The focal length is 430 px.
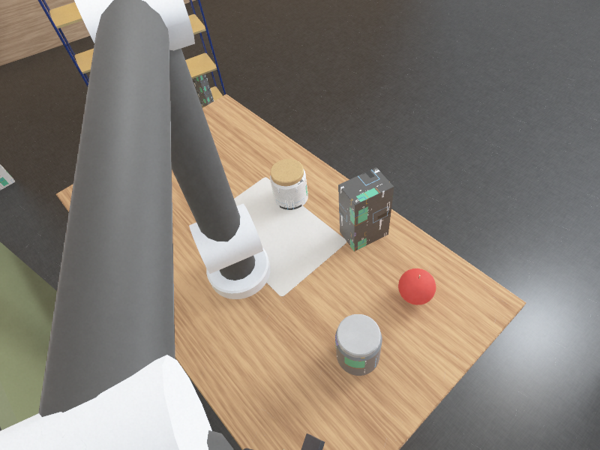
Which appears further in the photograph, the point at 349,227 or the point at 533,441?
the point at 533,441

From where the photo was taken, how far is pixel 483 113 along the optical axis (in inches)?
91.44

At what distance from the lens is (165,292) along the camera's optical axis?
0.313 meters

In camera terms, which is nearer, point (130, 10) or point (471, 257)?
point (130, 10)

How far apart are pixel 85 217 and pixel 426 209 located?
1811 mm

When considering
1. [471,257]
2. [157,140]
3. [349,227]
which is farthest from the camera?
[471,257]

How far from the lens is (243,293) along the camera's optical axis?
911mm

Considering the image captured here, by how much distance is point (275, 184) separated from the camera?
100.8 centimetres

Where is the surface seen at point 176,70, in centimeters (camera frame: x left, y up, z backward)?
(16.7, 21.0, -57.7)

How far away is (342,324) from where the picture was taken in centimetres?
76.3

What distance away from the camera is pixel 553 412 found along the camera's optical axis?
4.639 feet

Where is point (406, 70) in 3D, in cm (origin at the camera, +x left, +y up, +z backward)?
(-65.2, 94.7, -262.1)

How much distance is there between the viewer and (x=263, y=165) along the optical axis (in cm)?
117.5

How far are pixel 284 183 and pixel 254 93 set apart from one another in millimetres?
1807

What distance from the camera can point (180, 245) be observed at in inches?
40.79

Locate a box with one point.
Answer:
(365,208)

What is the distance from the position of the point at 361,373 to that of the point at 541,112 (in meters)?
2.093

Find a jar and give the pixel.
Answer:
(358, 344)

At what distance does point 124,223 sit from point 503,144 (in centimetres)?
222.7
